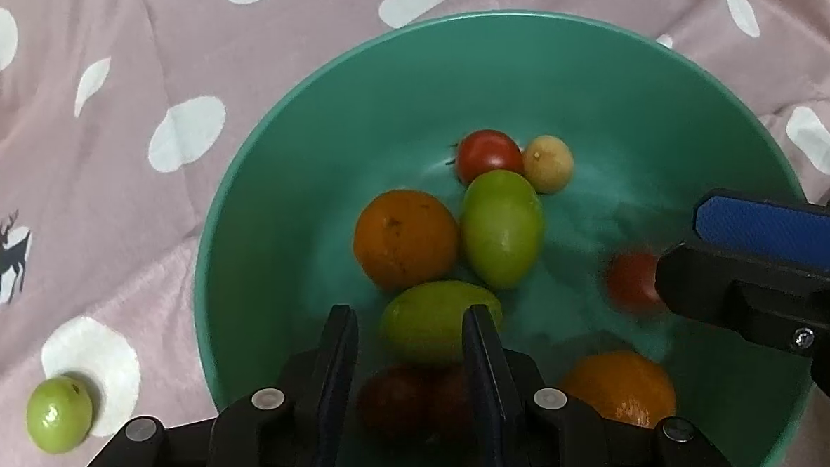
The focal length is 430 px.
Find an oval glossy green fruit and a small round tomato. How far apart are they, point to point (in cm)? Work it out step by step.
Oval glossy green fruit: pixel (501, 229), depth ≈ 16.7 cm
Small round tomato: pixel (488, 154), depth ≈ 19.9 cm
Offset across the image ≈ 3.3 cm
Depth offset = 19.9 - 16.7 = 3.2 cm
Total distance = √(offset across the image² + depth offset²) = √(3.3² + 3.2²) = 4.6 cm
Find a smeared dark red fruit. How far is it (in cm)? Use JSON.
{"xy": [404, 400], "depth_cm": 14.1}
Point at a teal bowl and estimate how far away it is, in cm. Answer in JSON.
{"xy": [292, 217], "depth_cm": 17.1}
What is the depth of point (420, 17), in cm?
28.4
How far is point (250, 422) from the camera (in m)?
0.068
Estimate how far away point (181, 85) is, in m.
0.307
